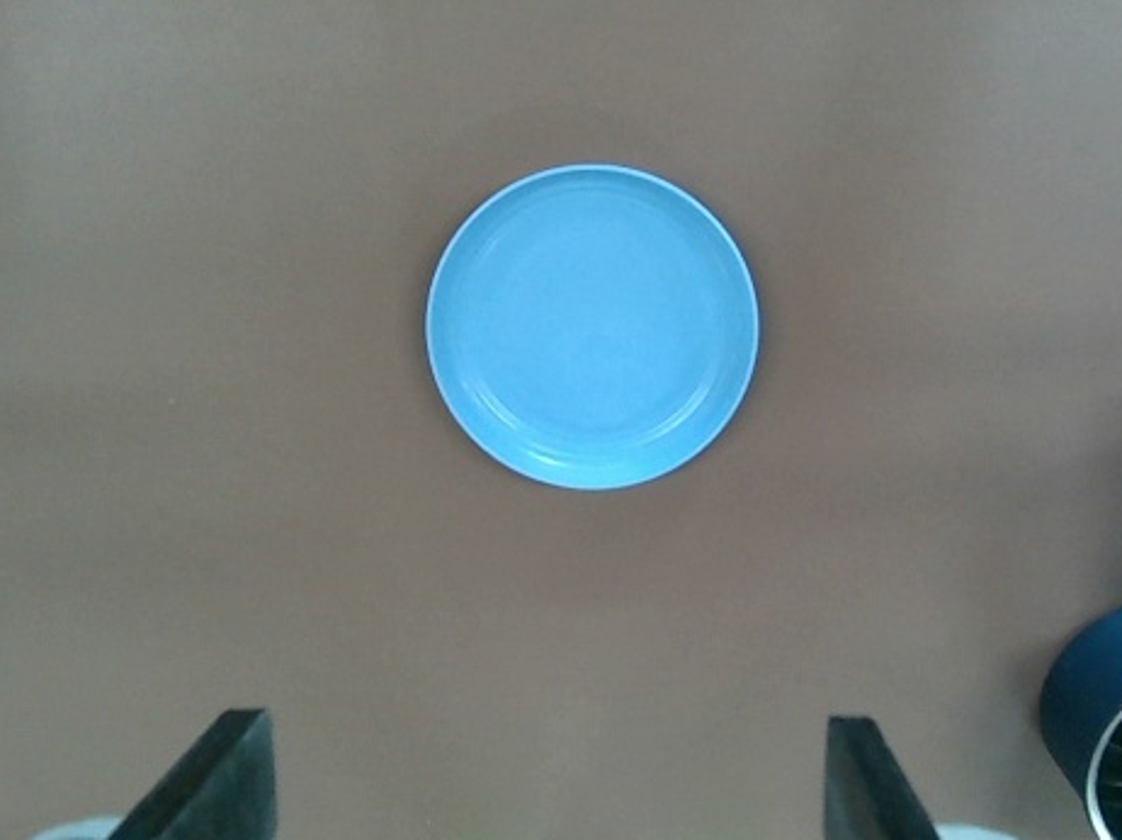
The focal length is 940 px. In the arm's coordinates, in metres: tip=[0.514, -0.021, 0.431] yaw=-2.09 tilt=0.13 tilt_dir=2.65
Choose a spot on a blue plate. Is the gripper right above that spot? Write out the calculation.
Blue plate: at (596, 314)
Where the gripper would land: (593, 322)
Offset right in the image: about 0.001 m
Offset up in the image: about 0.005 m
Image right, in the arm's axes = (cos(yaw), sin(yaw)) = (cos(-2.09), sin(-2.09)) = (-0.496, -0.868)
Image up, in the arm's axes = (-sin(yaw), cos(yaw)) = (0.868, -0.496)
Move = offset right * image right + offset up * image up = 0.001 * (-0.496, -0.868) + 0.005 * (0.868, -0.496) = (0.004, -0.003) m
Target = tip + move = (0.514, -0.021) + (0.004, -0.003) = (0.518, -0.024) m
Distance to move = sqrt(0.004^2 + (-0.003)^2) = 0.005 m
Lined up (within 0.02 m)? 0.005 < 0.02, so yes
